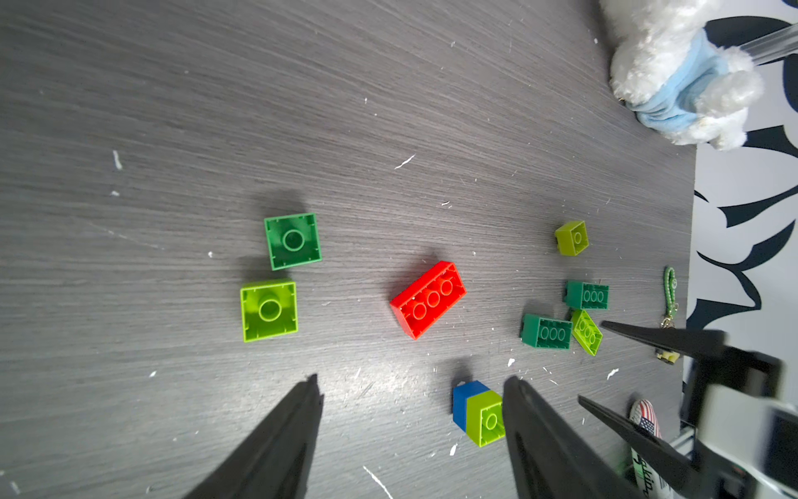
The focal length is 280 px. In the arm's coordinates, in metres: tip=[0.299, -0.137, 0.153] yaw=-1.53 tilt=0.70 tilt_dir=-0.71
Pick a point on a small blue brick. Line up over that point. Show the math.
Small blue brick: pixel (472, 389)
Going straight down, the gripper lands at: (317, 314)
Error right in the image ≈ 0.143 m
Error up in the image ≈ -0.081 m
Image right, in the arm's axes = (cos(yaw), sin(yaw)) = (cos(-1.53), sin(-1.53)) = (0.041, -0.999)
Image up, in the arm's axes = (-sin(yaw), cos(yaw)) = (0.999, 0.041)
Move = error right × image right + error up × image up = 0.143 × (0.041, -0.999) + (-0.081) × (0.999, 0.041) = (-0.075, -0.146) m
New position = tip + move = (0.299, -0.137) + (-0.075, -0.146) = (0.224, -0.283) m
Length of the move = √((-0.075)² + (-0.146)²) = 0.164 m
Already lined up (within 0.02 m)? 0.164 ≥ 0.02, so no
